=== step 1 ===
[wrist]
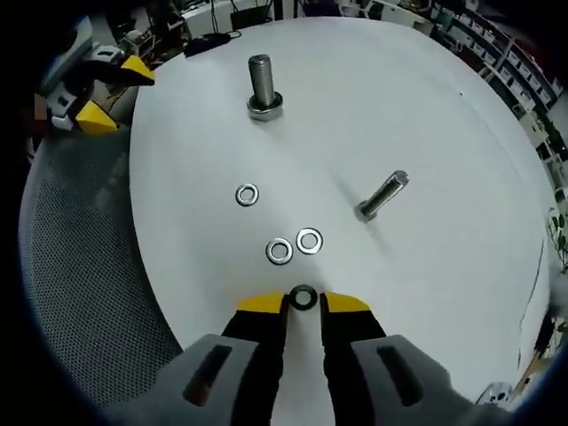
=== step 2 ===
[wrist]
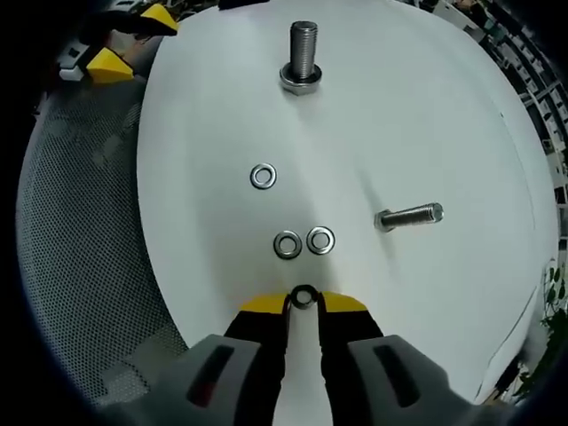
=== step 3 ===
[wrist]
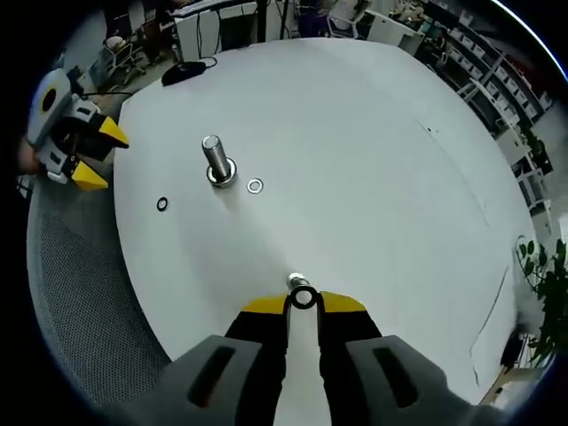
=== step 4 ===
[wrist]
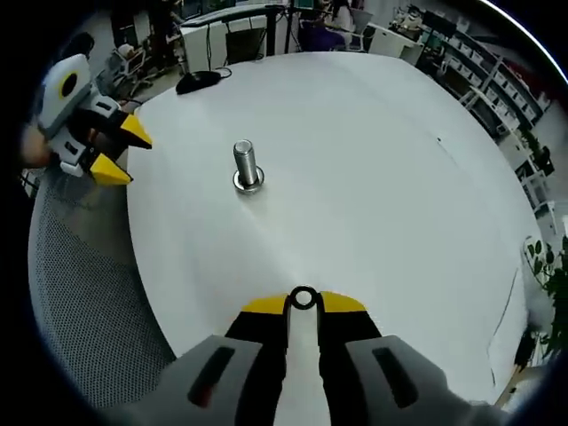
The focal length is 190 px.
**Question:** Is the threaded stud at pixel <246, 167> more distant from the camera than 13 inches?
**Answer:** no

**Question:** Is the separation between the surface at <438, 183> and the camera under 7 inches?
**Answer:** no

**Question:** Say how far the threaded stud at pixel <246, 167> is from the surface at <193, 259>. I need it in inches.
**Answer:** 4.6

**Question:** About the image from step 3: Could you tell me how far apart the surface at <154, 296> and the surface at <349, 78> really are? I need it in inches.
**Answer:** 20.8

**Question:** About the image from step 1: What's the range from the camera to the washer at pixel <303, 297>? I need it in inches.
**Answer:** 4.9

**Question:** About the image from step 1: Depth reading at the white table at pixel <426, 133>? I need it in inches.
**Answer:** 6.8

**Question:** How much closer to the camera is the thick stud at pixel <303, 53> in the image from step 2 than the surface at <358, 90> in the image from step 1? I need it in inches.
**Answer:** 3.6

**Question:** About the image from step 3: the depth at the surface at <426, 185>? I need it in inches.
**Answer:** 9.8

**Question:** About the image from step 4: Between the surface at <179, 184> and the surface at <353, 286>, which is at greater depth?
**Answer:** surface at <179, 184>

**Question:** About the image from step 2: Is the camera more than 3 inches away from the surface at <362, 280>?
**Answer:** yes

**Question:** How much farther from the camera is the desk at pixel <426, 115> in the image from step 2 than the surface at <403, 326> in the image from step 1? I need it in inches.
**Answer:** 1.2

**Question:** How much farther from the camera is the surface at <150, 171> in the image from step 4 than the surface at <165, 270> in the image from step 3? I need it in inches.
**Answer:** 2.0

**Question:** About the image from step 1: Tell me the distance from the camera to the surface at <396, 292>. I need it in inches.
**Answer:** 4.8

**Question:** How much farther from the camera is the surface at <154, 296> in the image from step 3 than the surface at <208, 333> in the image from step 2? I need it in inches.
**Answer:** 1.6

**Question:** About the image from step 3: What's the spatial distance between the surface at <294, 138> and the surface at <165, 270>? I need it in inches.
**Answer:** 9.4

